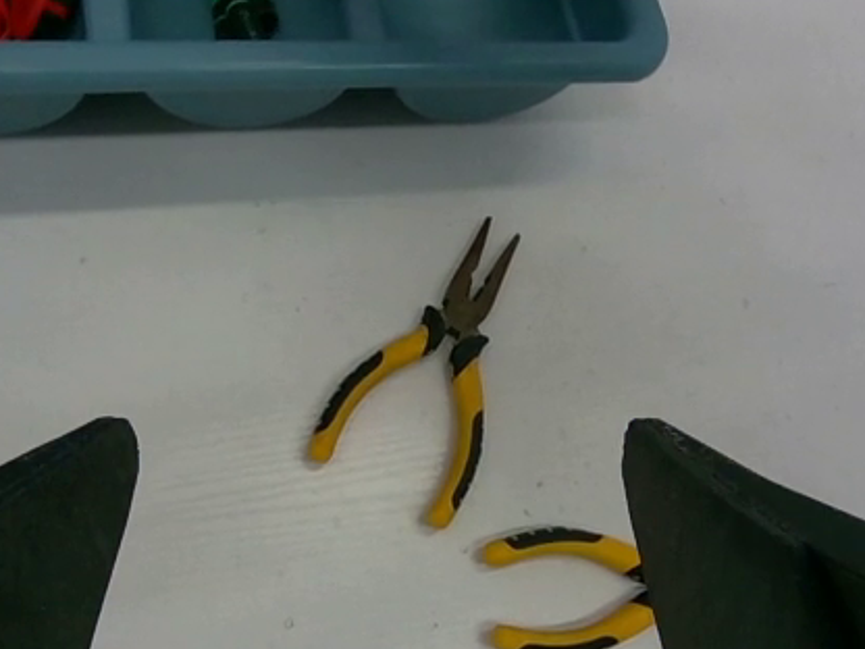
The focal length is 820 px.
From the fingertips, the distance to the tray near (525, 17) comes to 363 millimetres.
